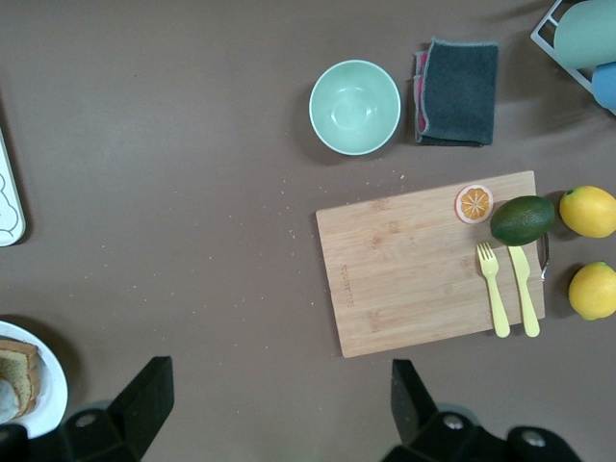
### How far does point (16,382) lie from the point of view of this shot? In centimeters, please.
56.1 centimeters.

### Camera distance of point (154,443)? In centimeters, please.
61.9 centimeters.

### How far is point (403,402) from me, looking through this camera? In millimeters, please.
127 millimeters.

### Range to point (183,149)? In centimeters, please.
53.8 centimeters.

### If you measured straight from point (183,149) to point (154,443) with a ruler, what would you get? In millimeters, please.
487 millimeters.

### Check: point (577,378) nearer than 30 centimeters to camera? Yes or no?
No.

